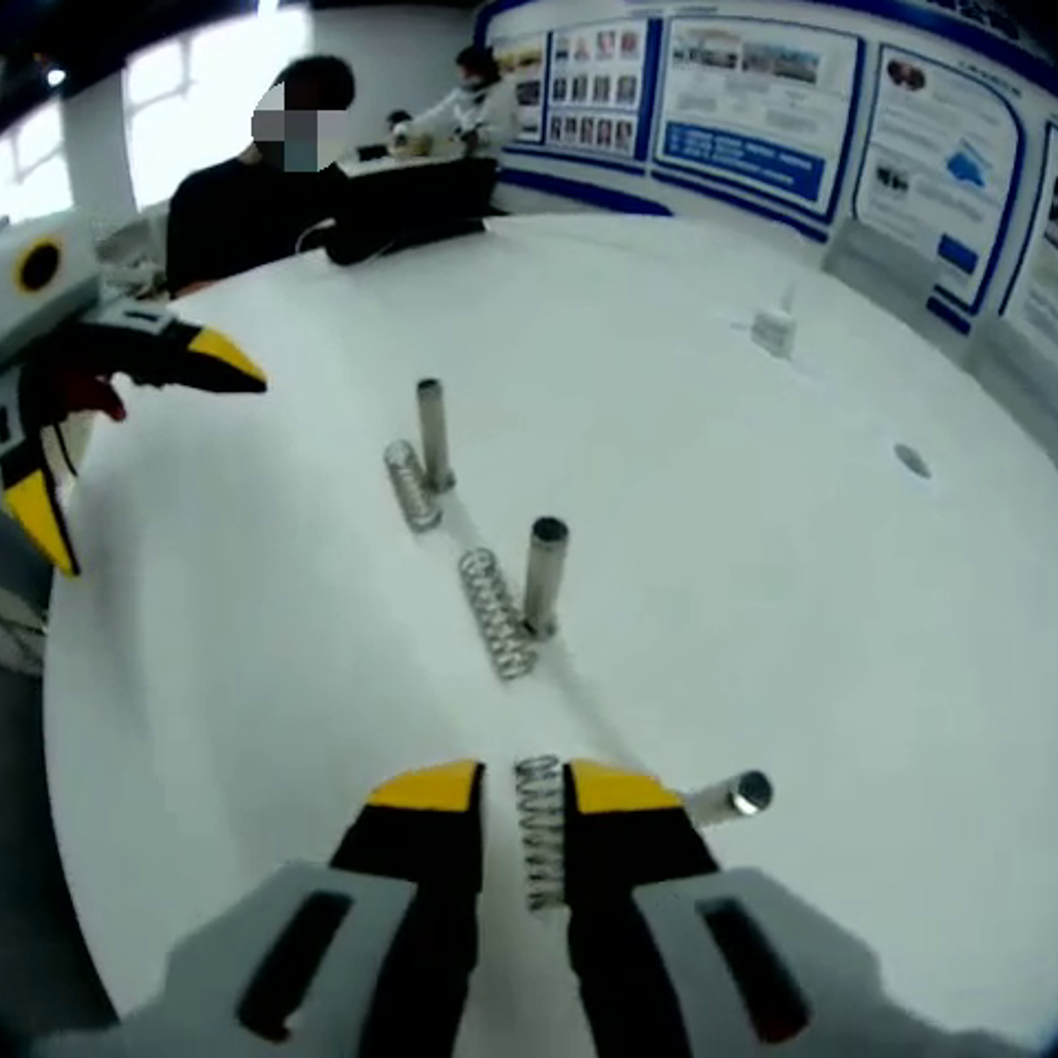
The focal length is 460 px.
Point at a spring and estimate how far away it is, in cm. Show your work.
Position in the image: (490, 600)
Endpoints: (471, 552), (521, 675)
Span in pixels = √((521 − 471)² + (675 − 552)²) = 133 px
Physical span ≈ 5.3 cm
Distance from the camera = focal length × physical span ÷ span in pixels = 460 × 5.3 ÷ 133 = 18.3 cm
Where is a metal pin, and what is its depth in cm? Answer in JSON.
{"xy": [433, 395], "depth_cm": 18.1}
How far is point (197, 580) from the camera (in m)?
0.181
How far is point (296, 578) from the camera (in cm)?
18.7
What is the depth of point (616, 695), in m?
0.163
